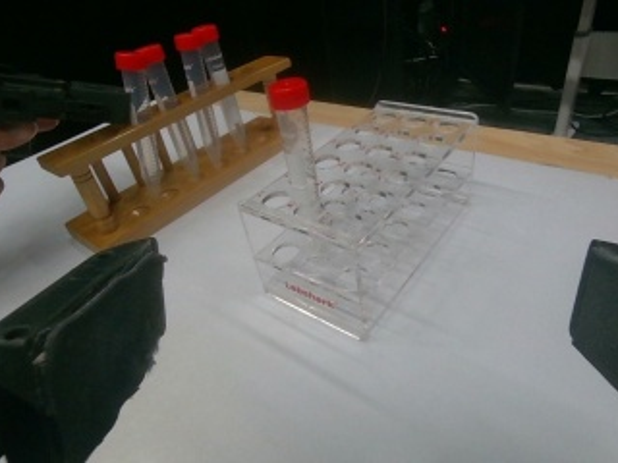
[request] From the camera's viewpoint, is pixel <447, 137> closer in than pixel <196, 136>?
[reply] Yes.
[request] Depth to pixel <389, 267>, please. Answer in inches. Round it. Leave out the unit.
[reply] 10
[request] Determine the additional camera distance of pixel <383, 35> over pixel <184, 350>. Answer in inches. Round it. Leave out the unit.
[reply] 46
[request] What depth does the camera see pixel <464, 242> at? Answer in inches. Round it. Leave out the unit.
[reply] 11
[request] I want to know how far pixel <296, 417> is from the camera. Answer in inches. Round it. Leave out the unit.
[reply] 8
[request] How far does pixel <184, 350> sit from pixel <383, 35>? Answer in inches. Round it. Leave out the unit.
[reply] 56
